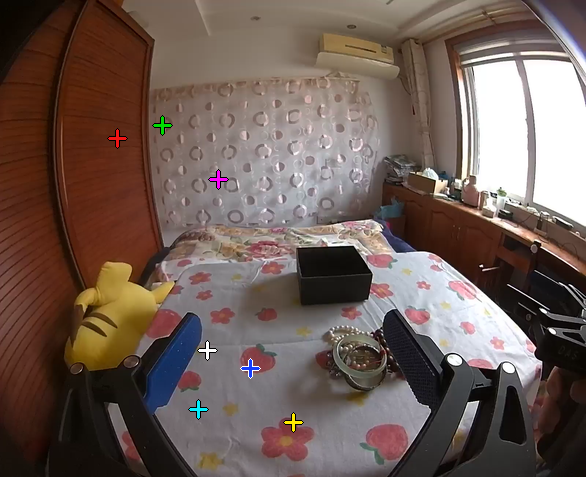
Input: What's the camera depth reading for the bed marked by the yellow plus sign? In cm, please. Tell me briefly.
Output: Depth: 19.5 centimeters.
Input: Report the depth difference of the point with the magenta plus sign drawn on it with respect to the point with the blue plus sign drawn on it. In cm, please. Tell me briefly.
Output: Looks like 175.8 centimeters.
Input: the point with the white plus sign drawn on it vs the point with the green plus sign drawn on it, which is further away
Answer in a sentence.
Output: The point with the green plus sign drawn on it.
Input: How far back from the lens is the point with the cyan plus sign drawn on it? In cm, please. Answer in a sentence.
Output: Its depth is about 20.0 centimeters.
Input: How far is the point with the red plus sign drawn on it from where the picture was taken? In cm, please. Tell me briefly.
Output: Around 71.7 centimeters.
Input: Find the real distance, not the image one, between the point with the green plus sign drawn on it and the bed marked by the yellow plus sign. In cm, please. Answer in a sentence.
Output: I'd say 243.4 centimeters.
